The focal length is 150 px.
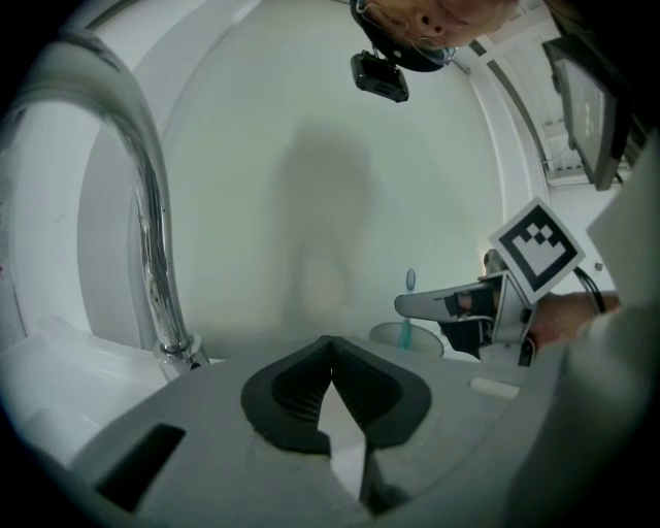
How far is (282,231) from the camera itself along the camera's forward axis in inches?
11.16

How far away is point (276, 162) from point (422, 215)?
15.07 inches

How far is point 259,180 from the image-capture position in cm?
25.6

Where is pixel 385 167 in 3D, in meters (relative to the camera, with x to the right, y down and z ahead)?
(0.131, -0.230, 0.330)

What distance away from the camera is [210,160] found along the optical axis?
22.0 cm

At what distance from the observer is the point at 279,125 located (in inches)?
9.70

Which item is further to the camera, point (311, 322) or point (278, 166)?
point (311, 322)

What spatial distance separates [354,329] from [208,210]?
410 mm

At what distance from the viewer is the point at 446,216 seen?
0.42 metres

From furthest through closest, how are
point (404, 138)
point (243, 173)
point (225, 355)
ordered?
1. point (404, 138)
2. point (225, 355)
3. point (243, 173)

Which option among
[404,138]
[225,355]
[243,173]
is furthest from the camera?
[404,138]

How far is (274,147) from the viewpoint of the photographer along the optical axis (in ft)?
0.83

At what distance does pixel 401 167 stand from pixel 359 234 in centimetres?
21.9

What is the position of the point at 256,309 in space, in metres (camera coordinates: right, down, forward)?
(-0.149, 0.095, 0.287)

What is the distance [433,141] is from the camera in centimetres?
36.8

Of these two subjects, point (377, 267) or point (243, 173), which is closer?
point (243, 173)

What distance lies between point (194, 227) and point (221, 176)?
0.11 m

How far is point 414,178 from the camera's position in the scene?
36.0 cm

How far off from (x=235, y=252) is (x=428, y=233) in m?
0.48

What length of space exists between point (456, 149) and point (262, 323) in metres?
0.83

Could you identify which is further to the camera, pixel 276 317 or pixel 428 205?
pixel 428 205

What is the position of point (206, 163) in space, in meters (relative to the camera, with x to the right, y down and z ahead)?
(-0.235, -0.189, 0.218)

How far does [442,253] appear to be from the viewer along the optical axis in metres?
0.44
